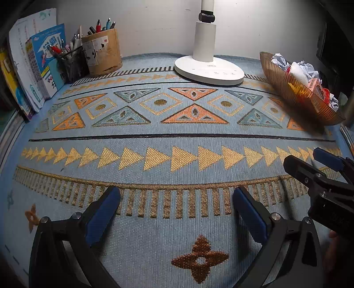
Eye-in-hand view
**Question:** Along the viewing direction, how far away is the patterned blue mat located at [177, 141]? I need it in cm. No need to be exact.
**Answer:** 15 centimeters

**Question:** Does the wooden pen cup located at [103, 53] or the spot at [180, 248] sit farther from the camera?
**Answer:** the wooden pen cup located at [103, 53]

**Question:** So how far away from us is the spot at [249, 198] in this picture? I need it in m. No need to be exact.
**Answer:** 0.08 meters

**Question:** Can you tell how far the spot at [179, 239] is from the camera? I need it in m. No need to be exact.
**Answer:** 0.09 meters

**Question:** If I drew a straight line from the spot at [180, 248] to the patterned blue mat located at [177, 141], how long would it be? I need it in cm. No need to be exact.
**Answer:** 10 centimeters

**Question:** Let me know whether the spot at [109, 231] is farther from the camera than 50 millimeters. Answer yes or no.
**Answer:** yes

